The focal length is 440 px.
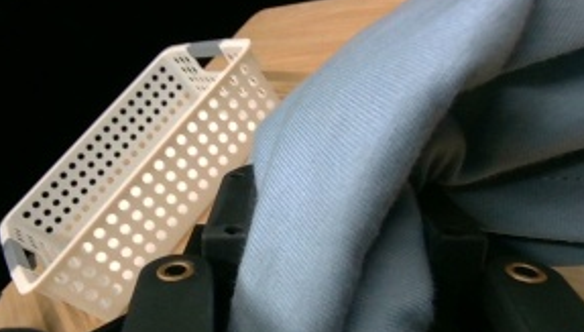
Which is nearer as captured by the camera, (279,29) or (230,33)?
(279,29)

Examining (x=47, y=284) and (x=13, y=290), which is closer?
(x=47, y=284)

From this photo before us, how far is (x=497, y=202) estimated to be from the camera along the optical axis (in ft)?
0.373

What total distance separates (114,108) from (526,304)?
552 mm

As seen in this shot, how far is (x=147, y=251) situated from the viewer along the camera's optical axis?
391 millimetres

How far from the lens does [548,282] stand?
7.2 centimetres

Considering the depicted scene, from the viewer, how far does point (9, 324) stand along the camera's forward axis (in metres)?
0.495

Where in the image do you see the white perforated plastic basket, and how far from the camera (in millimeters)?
(141, 182), 372 millimeters

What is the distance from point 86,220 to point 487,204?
525mm

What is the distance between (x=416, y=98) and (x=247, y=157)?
0.383m

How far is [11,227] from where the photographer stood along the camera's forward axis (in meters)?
0.480

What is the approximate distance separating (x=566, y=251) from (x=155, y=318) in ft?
0.315

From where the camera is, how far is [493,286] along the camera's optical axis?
71 millimetres

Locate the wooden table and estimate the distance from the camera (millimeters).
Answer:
[316, 29], 559 millimeters

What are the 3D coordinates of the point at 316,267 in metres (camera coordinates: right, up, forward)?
(0.003, -0.015, 0.063)

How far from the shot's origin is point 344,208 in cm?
6.4

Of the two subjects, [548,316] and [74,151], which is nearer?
[548,316]

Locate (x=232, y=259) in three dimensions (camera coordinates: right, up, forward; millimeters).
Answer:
(-11, -17, 79)

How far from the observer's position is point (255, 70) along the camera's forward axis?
1.391 ft
